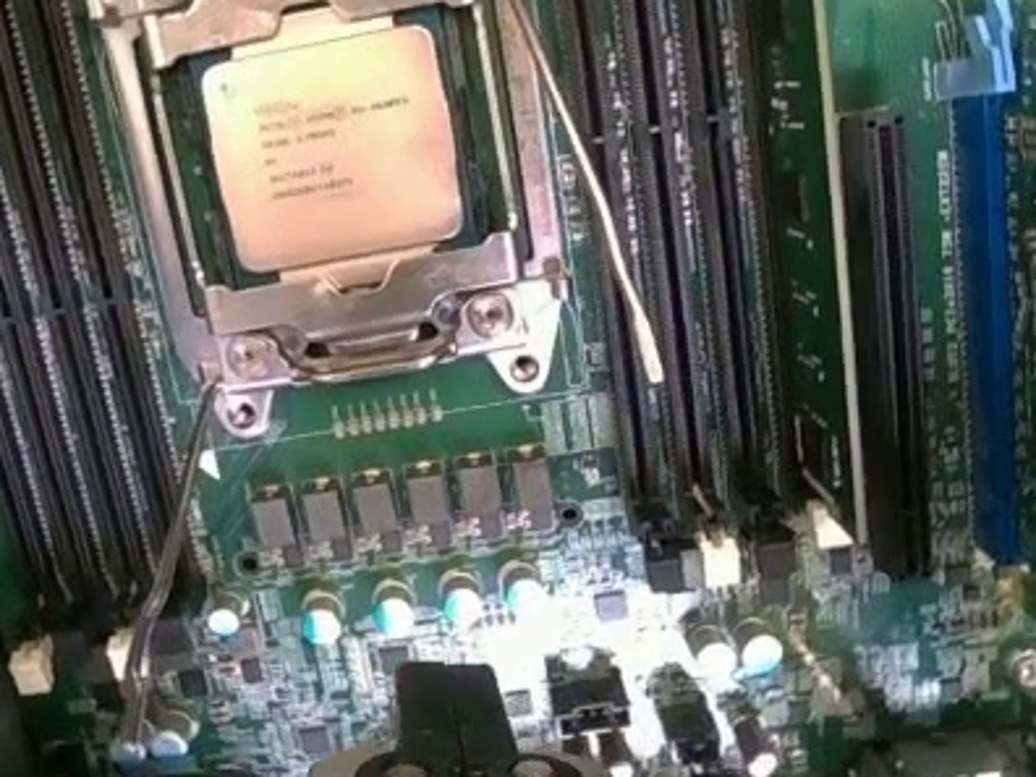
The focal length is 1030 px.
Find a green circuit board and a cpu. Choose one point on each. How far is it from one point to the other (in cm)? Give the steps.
Green circuit board: at (398, 459), depth ≈ 20.8 cm
Cpu: at (328, 145), depth ≈ 18.5 cm
Offset across the image ≈ 6.0 cm
Depth offset = 20.8 − 18.5 = 2.3 cm
Straight-line distance = √(offset across the image² + depth offset²) = √(6.0² + 2.3²) = 6.4 cm
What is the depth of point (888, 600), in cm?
21.2
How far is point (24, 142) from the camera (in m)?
0.190
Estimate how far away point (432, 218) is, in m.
0.188
